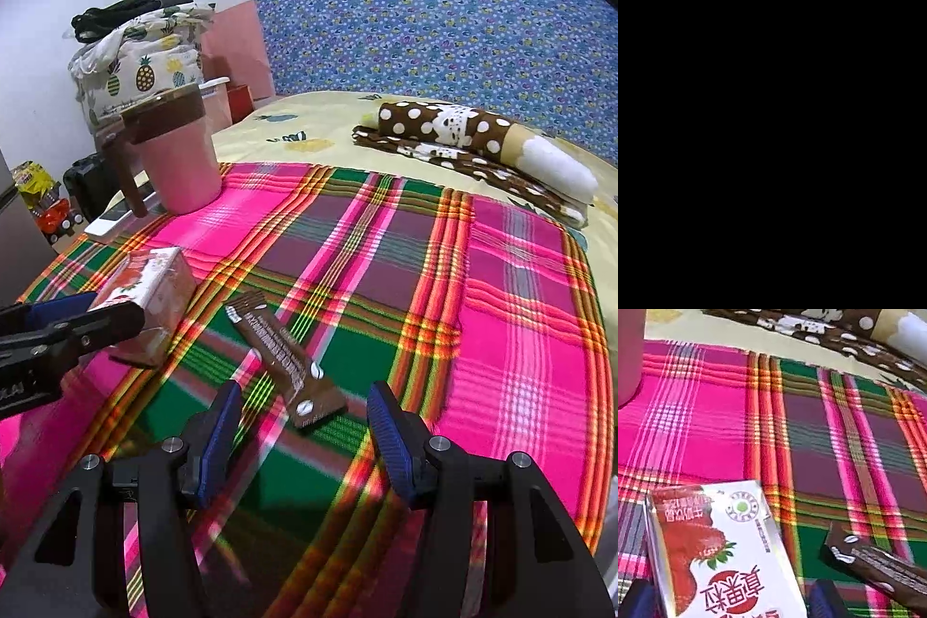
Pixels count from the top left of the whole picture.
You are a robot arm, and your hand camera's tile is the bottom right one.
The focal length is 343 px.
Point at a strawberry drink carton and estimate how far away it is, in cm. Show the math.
Position in the image: (725, 571)
Opposite edges: (655, 584), (790, 561)
Apparent size = sqrt((790 - 655)**2 + (584 - 561)**2) = 137 px
Physical size ~ 5.1 cm
Distance = focal length * physical size / apparent size = 343 * 5.1 / 137 = 12.8 cm
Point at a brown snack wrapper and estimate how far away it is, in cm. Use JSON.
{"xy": [893, 576], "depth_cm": 16.4}
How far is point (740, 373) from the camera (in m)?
0.278
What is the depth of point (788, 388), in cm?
27.5
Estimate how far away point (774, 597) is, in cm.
11.8
